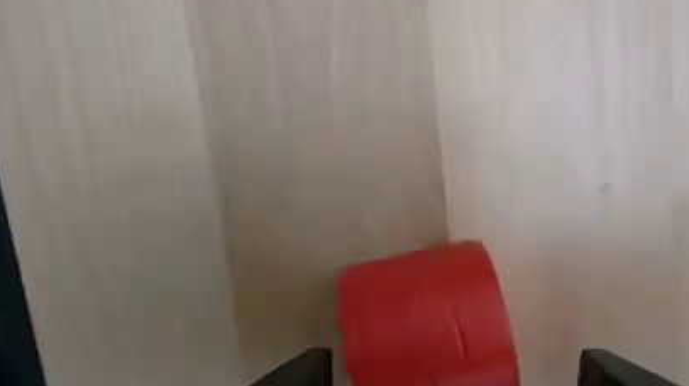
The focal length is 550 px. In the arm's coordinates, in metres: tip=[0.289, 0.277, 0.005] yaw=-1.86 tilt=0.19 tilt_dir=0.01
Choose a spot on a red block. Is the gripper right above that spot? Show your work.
Red block: pixel (425, 324)
Going straight down, the gripper lands at: (456, 366)
Gap right in the image ~ -0.006 m
Gap up in the image ~ 0.013 m
Image right, in the arm's axes = (cos(yaw), sin(yaw)) = (cos(-1.86), sin(-1.86)) = (-0.285, -0.958)
Image up, in the arm's axes = (-sin(yaw), cos(yaw)) = (0.958, -0.285)
Move = gap right * image right + gap up * image up = -0.006 * (-0.285, -0.958) + 0.013 * (0.958, -0.285) = (0.014, 0.002) m
Goal = tip + move = (0.289, 0.277) + (0.014, 0.002) = (0.303, 0.279) m
Length of the move = sqrt(0.014**2 + 0.002**2) = 0.014 m
Lined up (within 0.02 m)? 0.014 < 0.02, so yes
